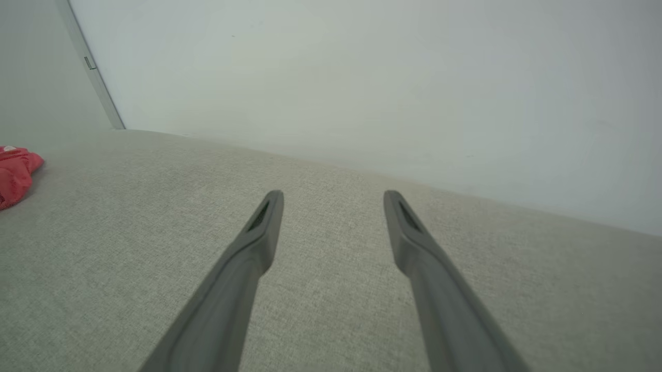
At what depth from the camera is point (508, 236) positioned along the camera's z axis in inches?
10.29

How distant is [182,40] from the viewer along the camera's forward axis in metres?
0.580

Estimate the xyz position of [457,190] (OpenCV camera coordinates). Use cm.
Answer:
(25.4, 1.6, 49.4)

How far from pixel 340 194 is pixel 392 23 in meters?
0.293

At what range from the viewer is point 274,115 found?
1.915ft

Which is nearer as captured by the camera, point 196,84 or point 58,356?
point 58,356

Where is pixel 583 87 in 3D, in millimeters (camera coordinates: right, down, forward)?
(362, -135, 339)

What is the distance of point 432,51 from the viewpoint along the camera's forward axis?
15.52 inches

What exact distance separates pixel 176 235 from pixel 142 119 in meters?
0.768

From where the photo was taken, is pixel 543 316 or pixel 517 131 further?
pixel 517 131

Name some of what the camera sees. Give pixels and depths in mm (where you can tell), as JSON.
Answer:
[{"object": "pale wall", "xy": [362, 77], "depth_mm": 459}, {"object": "garment", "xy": [15, 173]}]

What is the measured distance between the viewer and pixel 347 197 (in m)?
0.314

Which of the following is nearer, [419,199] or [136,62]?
[419,199]

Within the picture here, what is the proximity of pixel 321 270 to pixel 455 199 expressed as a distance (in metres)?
0.207

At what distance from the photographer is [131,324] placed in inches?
6.93

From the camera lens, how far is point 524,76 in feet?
1.188

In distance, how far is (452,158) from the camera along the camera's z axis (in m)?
0.467

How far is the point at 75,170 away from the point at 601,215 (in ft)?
2.821
